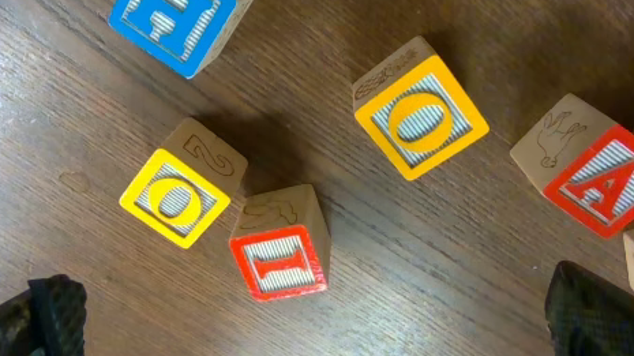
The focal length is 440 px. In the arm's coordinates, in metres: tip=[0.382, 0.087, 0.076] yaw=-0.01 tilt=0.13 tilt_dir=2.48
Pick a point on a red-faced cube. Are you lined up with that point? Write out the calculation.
Red-faced cube: at (281, 240)
Where the gripper would land: (322, 148)
Error right in the image ≈ -0.012 m
Error up in the image ≈ -0.023 m
Image right, in the arm's axes = (cos(yaw), sin(yaw)) = (cos(-0.01), sin(-0.01)) = (1.000, -0.010)
Image up, in the arm's axes = (-sin(yaw), cos(yaw)) = (0.010, 1.000)
Move = error right × image right + error up × image up = -0.012 × (1.000, -0.010) + (-0.023) × (0.010, 1.000) = (-0.012, -0.023) m
New position = tip + move = (0.382, 0.087) + (-0.012, -0.023) = (0.370, 0.064) m
Distance to move = √((-0.012)² + (-0.023)²) = 0.026 m
Lined up (within 0.02 m)? 0.026 ≥ 0.02, so no
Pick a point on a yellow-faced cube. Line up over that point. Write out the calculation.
Yellow-faced cube: at (417, 115)
Where the gripper would land: (322, 148)
Error right in the image ≈ 0.030 m
Error up in the image ≈ 0.025 m
Image right, in the arm's axes = (cos(yaw), sin(yaw)) = (cos(-0.01), sin(-0.01)) = (1.000, -0.010)
Image up, in the arm's axes = (-sin(yaw), cos(yaw)) = (0.010, 1.000)
Move = error right × image right + error up × image up = 0.030 × (1.000, -0.010) + 0.025 × (0.010, 1.000) = (0.030, 0.025) m
New position = tip + move = (0.382, 0.087) + (0.030, 0.025) = (0.412, 0.112) m
Distance to move = √(0.030² + 0.025²) = 0.039 m
Lined up before the move (within 0.02 m)? 0.039 ≥ 0.02, so no
